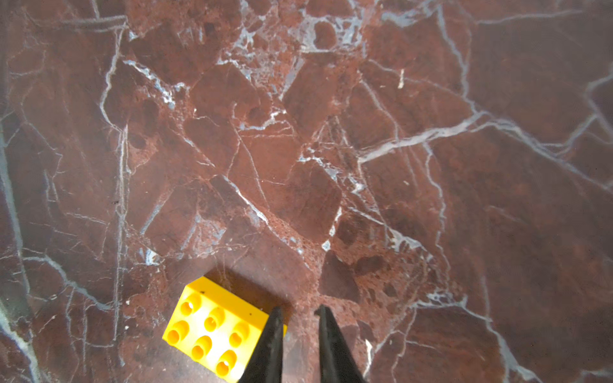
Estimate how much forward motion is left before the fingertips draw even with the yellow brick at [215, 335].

12 millimetres

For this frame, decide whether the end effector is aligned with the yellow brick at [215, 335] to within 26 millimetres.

No

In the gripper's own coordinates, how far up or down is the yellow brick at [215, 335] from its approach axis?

33 millimetres down

